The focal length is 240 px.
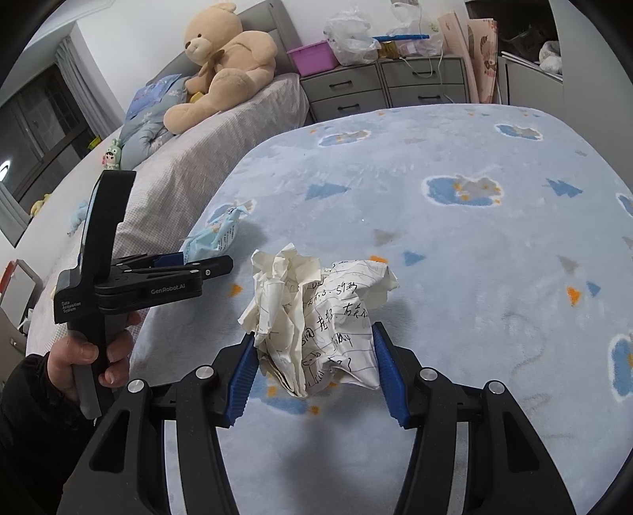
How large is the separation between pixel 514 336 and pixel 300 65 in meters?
1.503

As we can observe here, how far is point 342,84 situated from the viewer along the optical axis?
3.530ft

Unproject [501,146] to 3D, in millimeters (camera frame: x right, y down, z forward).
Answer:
(246, -158, 224)

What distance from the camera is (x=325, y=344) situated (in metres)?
0.095

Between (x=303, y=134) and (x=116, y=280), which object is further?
(x=303, y=134)

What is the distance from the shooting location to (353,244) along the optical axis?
8.23 inches

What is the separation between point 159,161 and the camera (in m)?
0.586

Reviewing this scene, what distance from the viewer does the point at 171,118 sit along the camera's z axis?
2.961 feet

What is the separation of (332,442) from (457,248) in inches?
6.51

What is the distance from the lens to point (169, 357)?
0.200 meters

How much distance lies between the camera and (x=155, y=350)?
21.2 cm

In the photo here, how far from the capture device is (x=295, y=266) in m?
0.119

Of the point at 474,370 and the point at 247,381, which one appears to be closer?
the point at 247,381

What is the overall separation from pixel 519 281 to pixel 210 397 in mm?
197

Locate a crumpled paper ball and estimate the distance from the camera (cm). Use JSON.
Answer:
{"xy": [317, 316], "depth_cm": 9.9}

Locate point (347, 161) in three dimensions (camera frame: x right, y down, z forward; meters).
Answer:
(0.040, -0.139, 0.301)

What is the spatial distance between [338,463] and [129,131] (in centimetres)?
194.7

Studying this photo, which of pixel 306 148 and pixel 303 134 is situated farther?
pixel 303 134
